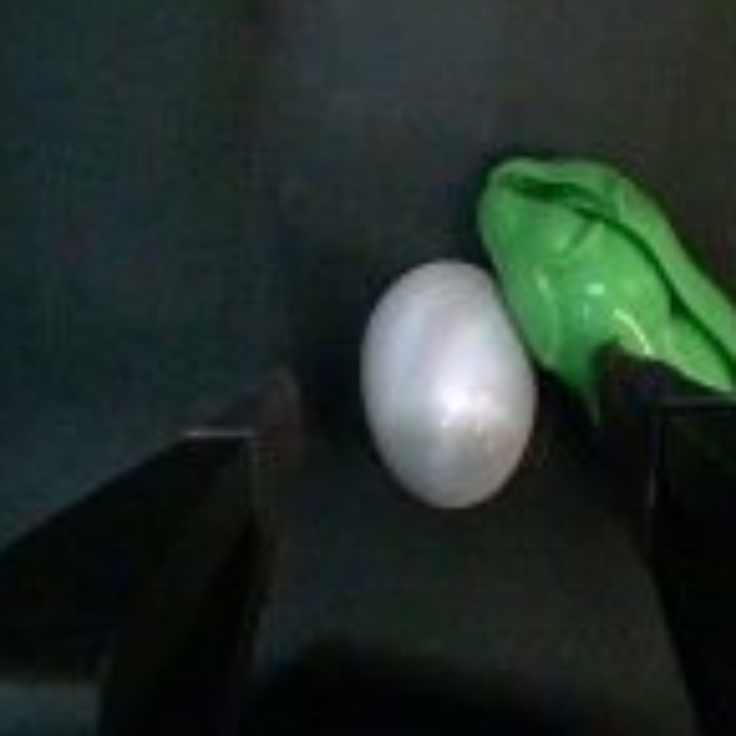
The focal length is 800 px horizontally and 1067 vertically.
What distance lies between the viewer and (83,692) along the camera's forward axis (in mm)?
74

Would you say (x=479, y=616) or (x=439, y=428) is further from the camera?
(x=479, y=616)

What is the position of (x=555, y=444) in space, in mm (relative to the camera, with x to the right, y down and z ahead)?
(42, 13, 179)

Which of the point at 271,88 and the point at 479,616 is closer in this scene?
the point at 271,88

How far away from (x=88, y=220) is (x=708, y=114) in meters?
0.13

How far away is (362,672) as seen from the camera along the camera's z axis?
0.20 meters

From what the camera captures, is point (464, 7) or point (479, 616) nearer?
point (464, 7)

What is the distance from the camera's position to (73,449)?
0.600 feet

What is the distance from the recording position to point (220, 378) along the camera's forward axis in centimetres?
17.6

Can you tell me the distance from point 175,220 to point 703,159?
10.8 centimetres

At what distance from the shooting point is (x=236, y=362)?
17.5cm

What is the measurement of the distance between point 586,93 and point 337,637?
0.368ft

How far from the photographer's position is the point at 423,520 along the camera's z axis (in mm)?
187

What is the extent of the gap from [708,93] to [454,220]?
5.4 cm

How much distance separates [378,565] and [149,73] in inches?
3.84

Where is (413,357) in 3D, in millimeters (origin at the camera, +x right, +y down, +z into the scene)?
(9, -2, 153)

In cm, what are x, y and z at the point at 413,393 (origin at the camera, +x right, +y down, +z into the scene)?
(0.9, 0.3, 15.3)

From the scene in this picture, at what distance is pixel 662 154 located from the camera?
0.513 ft

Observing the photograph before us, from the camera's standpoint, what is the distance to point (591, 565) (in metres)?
0.19

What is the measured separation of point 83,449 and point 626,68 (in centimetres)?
13.2

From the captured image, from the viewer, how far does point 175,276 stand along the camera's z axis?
0.553 feet
